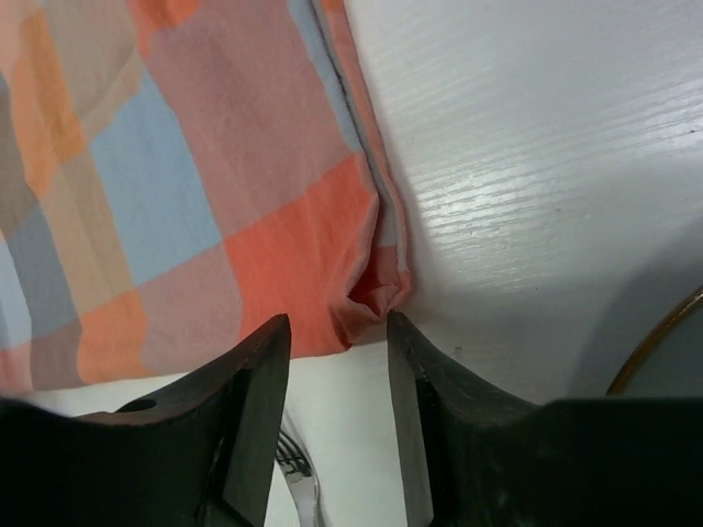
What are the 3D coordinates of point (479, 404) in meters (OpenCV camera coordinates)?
(0.021, 0.023, 0.073)

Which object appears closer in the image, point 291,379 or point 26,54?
point 291,379

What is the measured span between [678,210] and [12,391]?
556mm

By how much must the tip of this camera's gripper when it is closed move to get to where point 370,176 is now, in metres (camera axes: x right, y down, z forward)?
(0.012, -0.053, 0.015)

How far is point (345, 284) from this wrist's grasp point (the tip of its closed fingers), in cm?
2.0

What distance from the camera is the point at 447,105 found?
0.485 ft

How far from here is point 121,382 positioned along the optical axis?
33.0 centimetres

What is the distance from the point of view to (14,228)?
0.403 metres

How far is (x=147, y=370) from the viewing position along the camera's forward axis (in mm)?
298

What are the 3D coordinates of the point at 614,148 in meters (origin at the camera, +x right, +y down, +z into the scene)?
(0.074, -0.033, 0.122)

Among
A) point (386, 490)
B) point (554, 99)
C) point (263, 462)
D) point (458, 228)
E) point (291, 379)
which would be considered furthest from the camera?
point (291, 379)

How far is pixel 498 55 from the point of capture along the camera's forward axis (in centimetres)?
13.6

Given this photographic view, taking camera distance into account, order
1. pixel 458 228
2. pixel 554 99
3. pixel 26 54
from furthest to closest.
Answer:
pixel 26 54
pixel 458 228
pixel 554 99

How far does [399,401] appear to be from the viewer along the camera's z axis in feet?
0.368

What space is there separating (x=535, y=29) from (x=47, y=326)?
443mm

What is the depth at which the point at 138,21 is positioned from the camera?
0.235 m

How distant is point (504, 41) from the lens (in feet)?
0.439

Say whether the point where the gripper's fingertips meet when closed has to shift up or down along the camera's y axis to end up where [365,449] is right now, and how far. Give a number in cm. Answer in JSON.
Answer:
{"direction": "down", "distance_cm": 6.3}

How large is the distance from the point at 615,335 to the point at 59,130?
1.192 ft

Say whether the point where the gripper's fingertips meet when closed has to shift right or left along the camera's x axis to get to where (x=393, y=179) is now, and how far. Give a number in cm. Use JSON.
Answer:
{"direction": "right", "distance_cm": 2.0}

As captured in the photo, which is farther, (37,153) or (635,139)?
(37,153)

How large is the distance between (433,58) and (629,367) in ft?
0.381

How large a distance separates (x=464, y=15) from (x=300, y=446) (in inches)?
7.91

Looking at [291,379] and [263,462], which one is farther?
[291,379]

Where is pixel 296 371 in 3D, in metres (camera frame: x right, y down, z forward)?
(-0.028, 0.051, 0.213)

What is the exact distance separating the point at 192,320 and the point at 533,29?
0.222 meters

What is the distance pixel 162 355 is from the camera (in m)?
0.283
